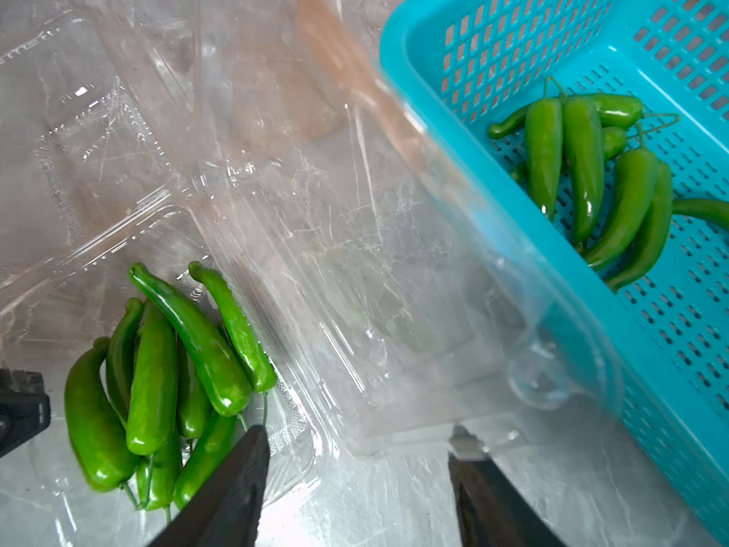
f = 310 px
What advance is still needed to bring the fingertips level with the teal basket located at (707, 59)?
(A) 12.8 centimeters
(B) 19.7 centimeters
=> (B)
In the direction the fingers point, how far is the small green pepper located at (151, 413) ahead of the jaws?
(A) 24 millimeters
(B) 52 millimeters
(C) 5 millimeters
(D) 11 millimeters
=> (B)
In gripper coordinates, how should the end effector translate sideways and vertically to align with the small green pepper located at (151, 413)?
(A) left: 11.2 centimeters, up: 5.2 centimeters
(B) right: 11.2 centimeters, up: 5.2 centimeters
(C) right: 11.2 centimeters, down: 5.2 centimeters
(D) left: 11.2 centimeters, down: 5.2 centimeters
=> (D)
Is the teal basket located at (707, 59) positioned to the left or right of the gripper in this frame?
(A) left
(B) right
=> (B)
